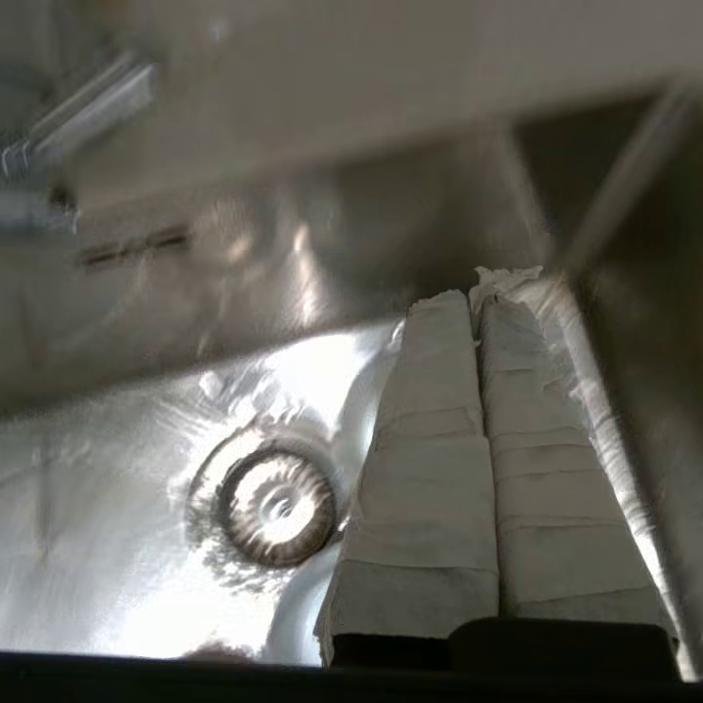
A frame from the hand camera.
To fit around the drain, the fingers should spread eight centimetres.
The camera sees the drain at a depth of forty-two centimetres.
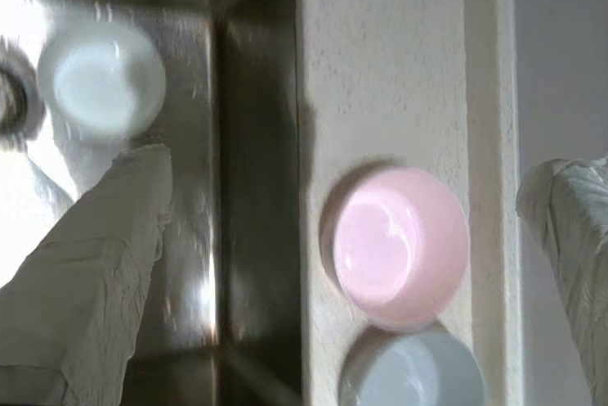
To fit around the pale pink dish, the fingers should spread thirteen centimetres.
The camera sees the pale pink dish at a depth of forty-five centimetres.
